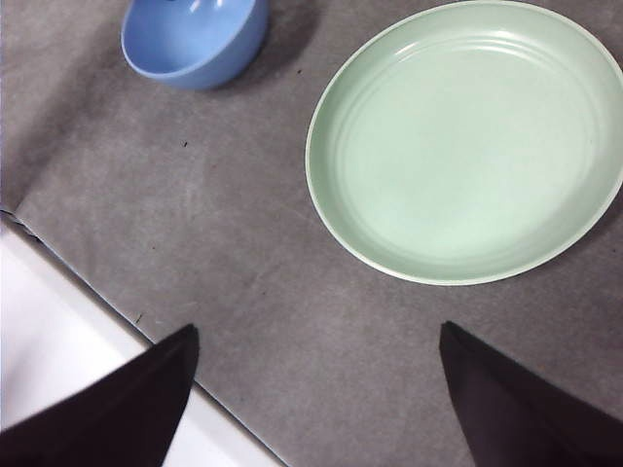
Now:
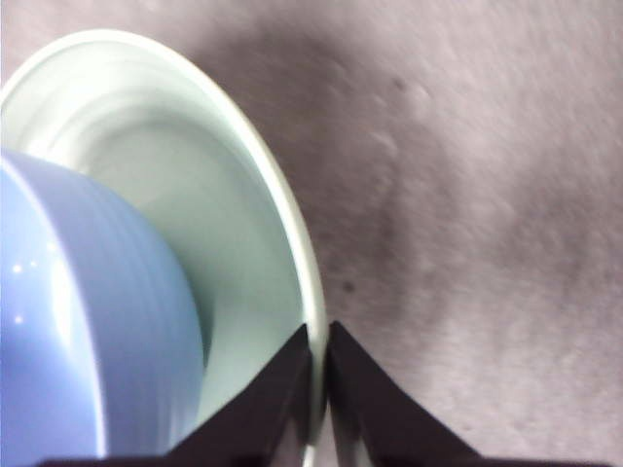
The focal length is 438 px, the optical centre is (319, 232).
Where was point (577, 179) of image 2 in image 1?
out of view
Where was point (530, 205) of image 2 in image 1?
out of view
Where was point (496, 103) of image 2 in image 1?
out of view
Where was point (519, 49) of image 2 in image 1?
out of view
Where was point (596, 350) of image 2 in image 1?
out of view
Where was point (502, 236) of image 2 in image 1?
out of view
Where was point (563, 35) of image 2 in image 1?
out of view
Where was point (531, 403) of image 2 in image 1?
out of view
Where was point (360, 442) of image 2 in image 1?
on the gripper
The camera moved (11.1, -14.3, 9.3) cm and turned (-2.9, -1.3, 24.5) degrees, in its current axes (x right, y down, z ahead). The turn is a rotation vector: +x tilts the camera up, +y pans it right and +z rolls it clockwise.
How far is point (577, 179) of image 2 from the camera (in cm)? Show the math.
In image 1: out of view, so can't triangulate
Depth ≈ 14.4 cm
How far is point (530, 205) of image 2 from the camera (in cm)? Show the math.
In image 1: out of view, so can't triangulate
Depth ≈ 15.0 cm
